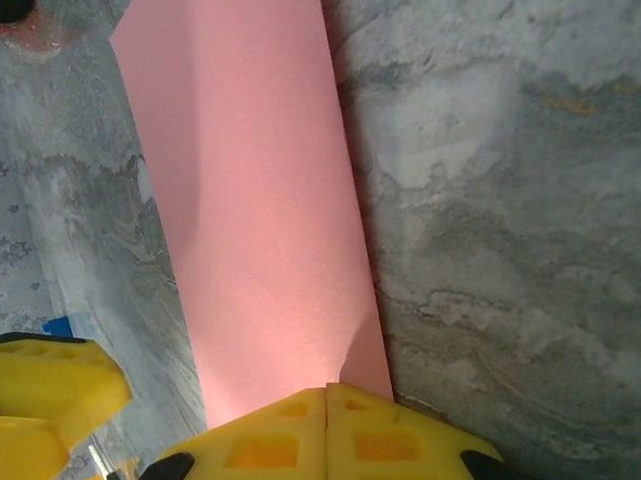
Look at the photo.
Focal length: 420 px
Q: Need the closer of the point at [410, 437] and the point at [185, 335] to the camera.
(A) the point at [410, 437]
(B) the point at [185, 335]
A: A
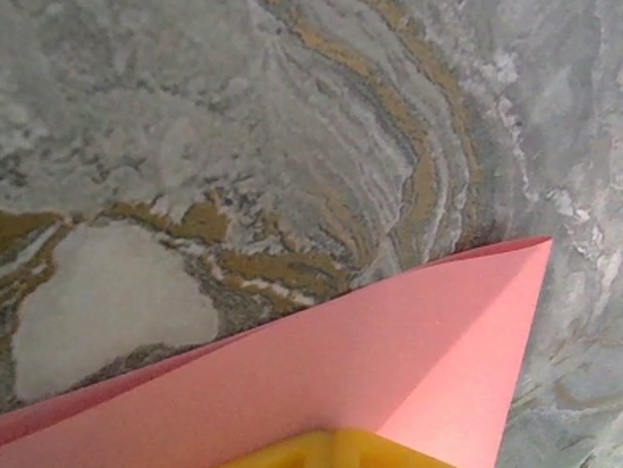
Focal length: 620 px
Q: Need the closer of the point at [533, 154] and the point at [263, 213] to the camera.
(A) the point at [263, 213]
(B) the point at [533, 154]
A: A
